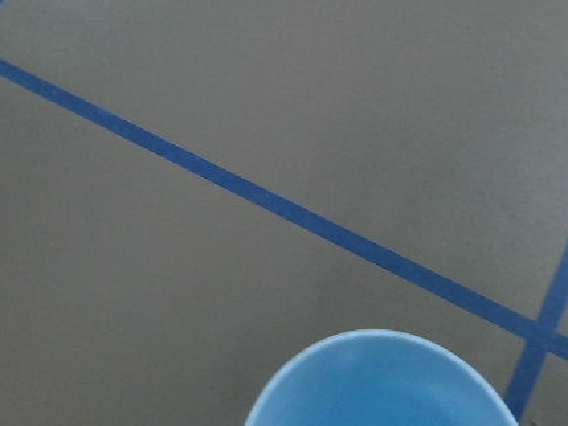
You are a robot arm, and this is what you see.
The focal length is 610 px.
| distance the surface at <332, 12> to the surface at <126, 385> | 24.4 cm |
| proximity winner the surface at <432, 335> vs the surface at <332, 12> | The surface at <432, 335> |
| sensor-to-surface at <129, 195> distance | 33.9 cm |
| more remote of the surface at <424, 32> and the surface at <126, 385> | The surface at <424, 32> |
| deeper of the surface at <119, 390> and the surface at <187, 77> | The surface at <187, 77> |
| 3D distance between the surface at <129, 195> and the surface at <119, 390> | 10.3 cm |
